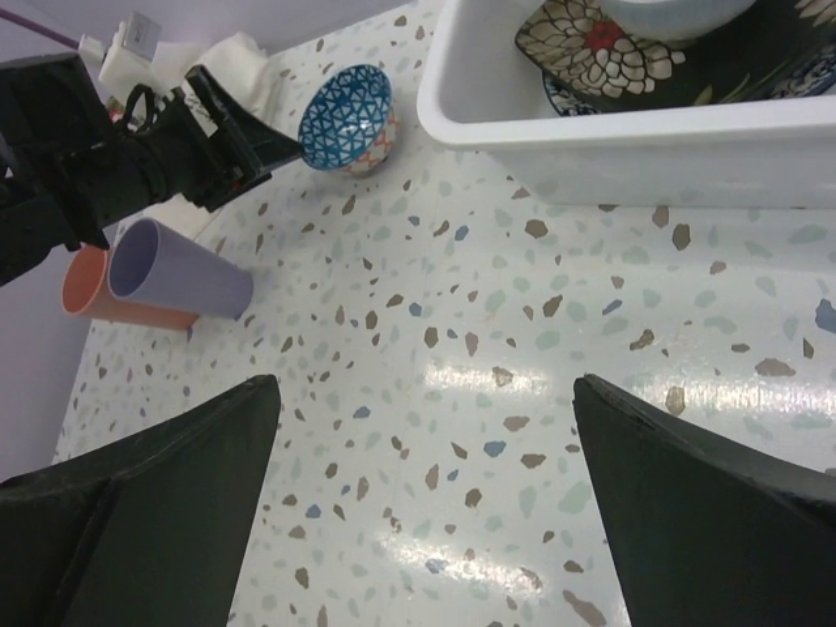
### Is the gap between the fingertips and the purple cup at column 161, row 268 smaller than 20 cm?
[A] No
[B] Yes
[A]

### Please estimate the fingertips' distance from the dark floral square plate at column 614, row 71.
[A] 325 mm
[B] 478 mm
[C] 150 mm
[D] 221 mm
[A]

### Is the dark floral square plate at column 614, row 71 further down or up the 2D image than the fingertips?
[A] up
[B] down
[A]

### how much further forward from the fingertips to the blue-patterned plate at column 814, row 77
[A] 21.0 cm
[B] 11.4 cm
[A]

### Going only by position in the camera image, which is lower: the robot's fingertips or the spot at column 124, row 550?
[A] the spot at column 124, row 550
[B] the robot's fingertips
[A]

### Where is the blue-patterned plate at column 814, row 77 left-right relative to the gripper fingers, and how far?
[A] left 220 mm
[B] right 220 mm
[B]

